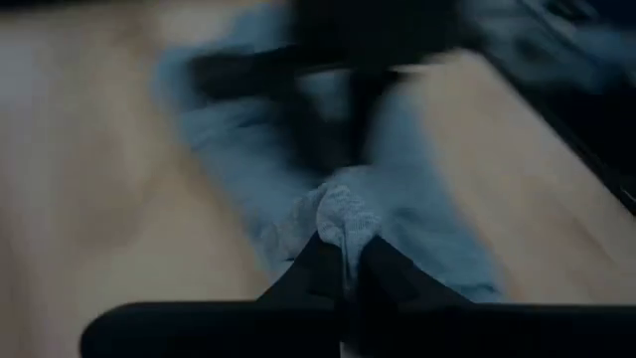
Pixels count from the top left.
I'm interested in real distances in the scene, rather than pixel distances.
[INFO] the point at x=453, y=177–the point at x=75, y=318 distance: 28.9 cm
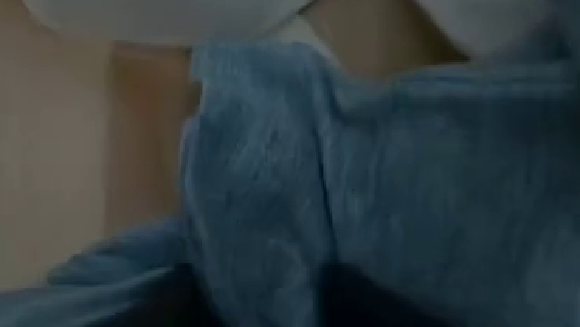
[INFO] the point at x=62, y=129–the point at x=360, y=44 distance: 8.4 cm
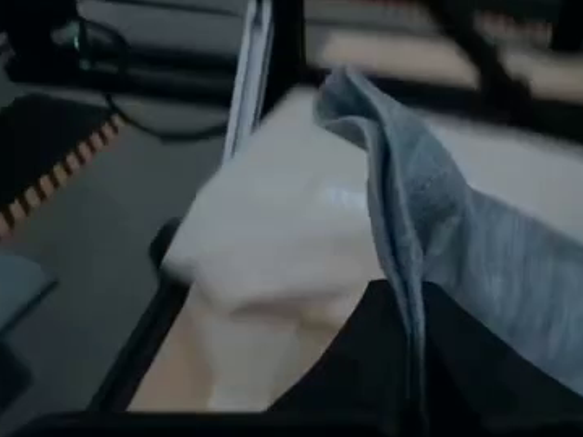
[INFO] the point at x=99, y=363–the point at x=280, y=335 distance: 11.4 cm
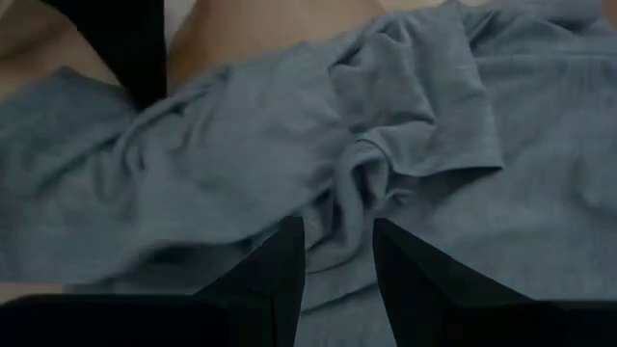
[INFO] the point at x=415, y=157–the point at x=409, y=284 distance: 11.7 cm
